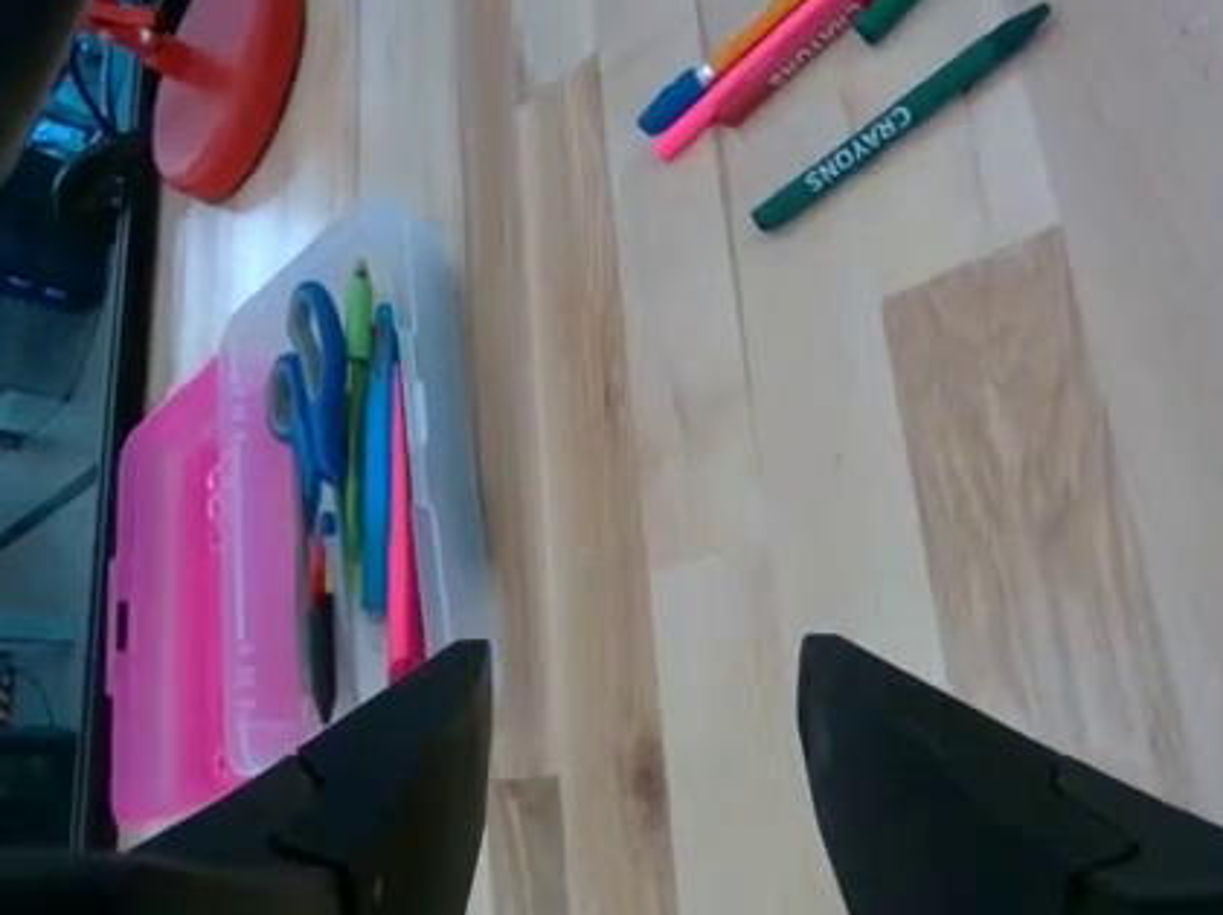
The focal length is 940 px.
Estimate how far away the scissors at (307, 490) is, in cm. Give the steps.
Actual size ~ 17.0 cm
Edges: (307, 283), (307, 678)
Size in pixels = 678 - 283 = 395 px
Distance from the camera = focal length * actual size / size in pixels = 940 * 17.0 / 395 = 40.5 cm
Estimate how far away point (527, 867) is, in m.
0.309
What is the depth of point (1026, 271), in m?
0.225
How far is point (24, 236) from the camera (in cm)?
299.0
